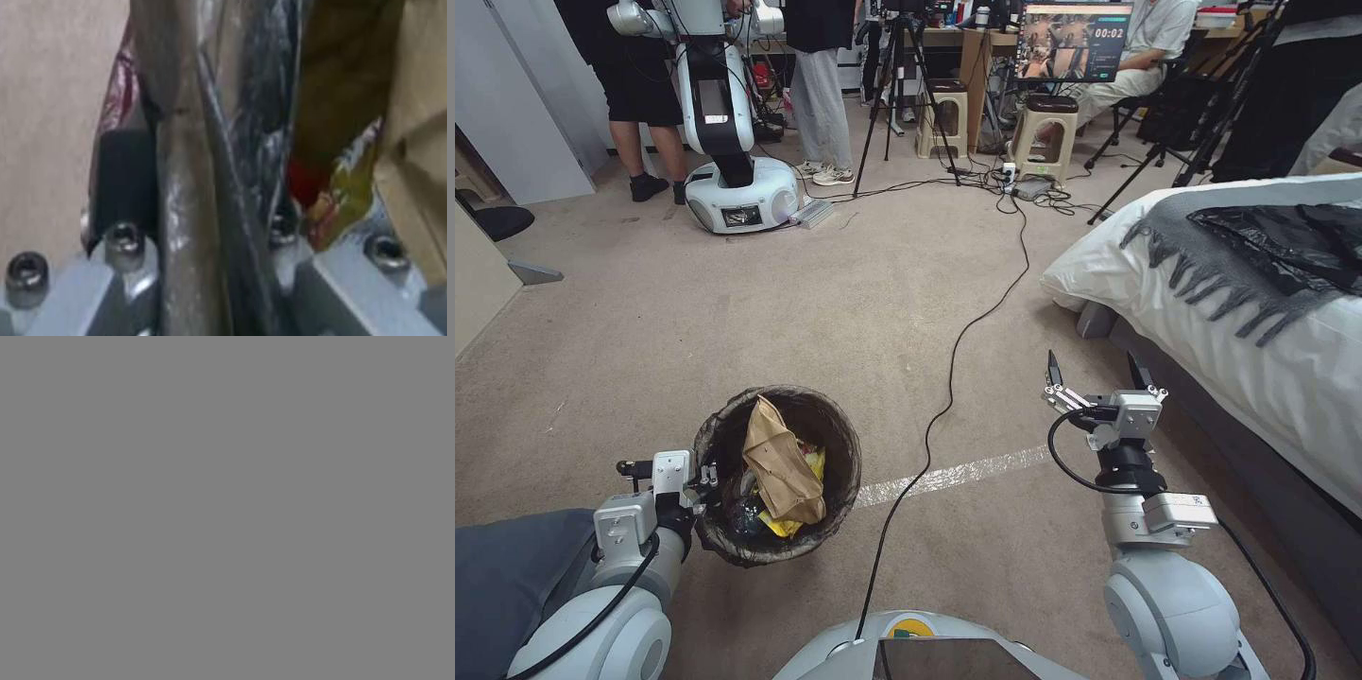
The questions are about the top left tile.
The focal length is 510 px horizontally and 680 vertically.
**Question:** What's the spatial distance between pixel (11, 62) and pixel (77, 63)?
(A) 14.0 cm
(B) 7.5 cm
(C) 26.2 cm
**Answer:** (B)

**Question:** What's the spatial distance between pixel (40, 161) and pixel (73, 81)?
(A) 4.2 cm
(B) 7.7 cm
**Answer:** (B)

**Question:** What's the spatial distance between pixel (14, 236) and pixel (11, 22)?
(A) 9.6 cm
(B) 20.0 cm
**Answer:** (B)

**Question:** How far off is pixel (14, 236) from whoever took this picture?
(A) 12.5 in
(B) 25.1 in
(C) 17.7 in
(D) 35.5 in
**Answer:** (C)

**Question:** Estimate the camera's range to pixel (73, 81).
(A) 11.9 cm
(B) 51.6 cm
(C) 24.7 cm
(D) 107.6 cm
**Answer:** (B)

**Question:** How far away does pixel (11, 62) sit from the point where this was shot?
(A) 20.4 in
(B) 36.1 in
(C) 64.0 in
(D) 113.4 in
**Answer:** (A)

